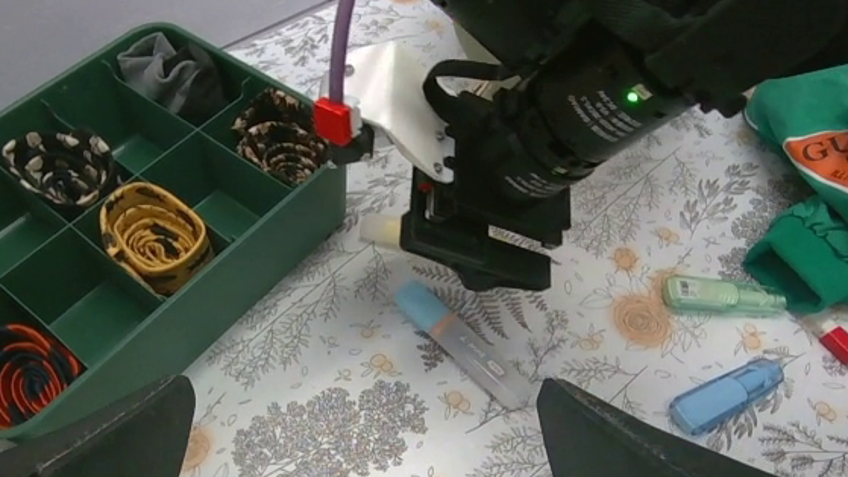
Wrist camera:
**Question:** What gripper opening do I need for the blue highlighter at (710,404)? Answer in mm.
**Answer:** 26

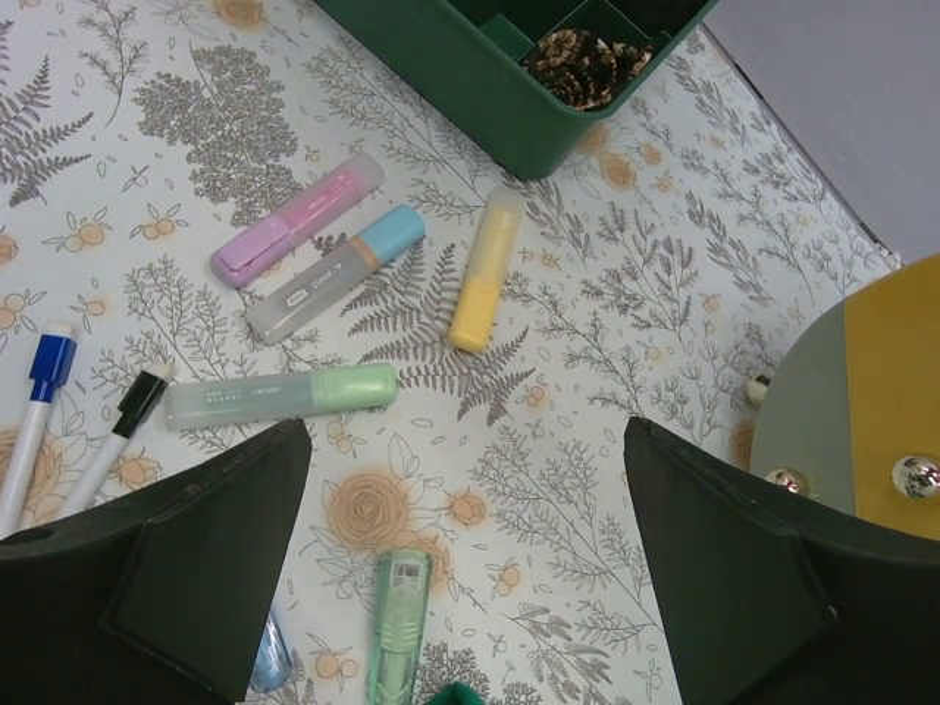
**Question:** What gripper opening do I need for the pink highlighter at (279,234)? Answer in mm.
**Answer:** 23

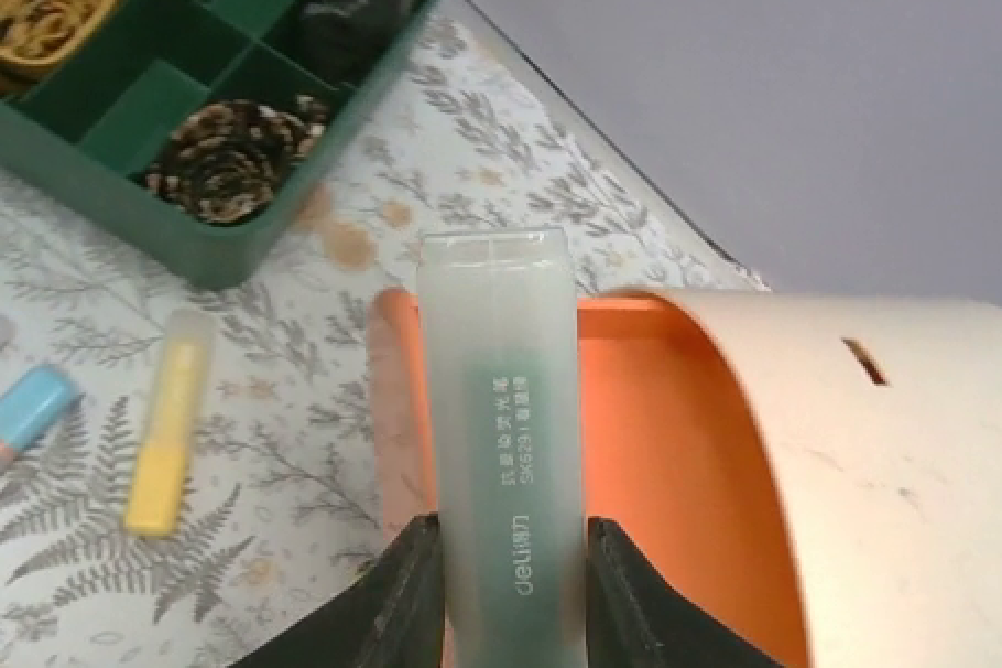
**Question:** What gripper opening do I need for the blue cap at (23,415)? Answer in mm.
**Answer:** 25

